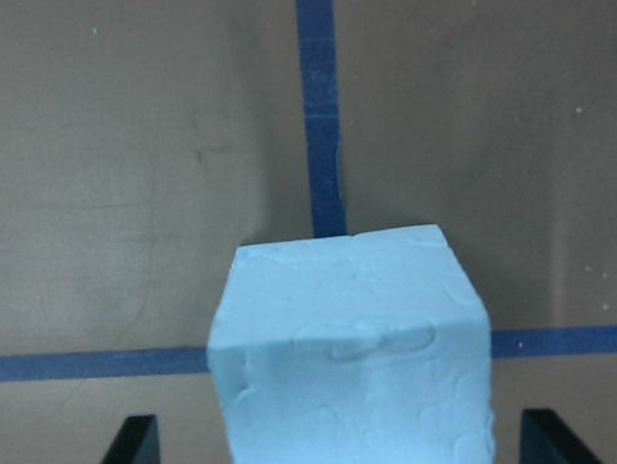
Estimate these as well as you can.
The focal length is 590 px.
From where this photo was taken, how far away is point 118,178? 17.5 cm
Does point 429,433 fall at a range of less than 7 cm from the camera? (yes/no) No
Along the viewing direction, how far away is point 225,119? 16.9 cm
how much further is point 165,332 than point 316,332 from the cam 6.5 cm
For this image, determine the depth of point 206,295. 18.8 cm
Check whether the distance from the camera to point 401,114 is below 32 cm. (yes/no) Yes
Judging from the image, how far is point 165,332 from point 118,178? 5.2 cm
